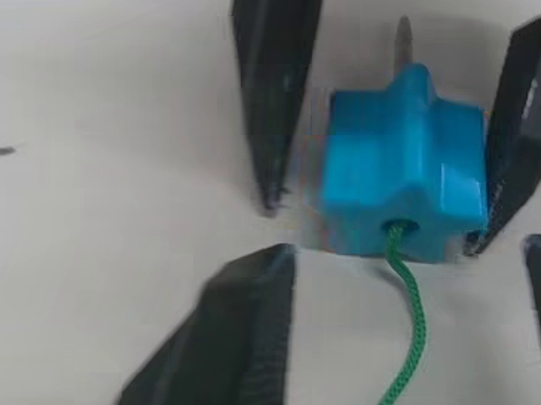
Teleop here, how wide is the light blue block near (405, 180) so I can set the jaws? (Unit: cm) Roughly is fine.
~3 centimeters
